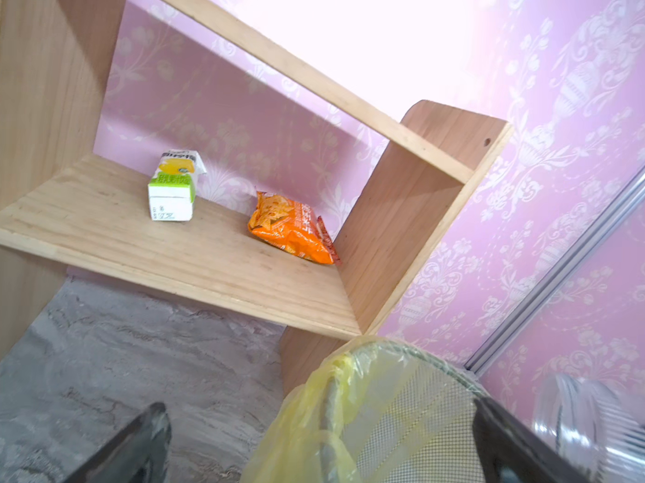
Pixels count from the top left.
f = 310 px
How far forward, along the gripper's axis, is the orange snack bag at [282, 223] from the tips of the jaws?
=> The orange snack bag at [282, 223] is 332 millimeters ahead.
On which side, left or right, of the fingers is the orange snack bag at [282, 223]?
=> Left, judging by the image.
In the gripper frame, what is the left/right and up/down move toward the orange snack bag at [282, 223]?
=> The alignment correction needed for the orange snack bag at [282, 223] in the end effector's frame is 57 millimeters left and 89 millimeters down.
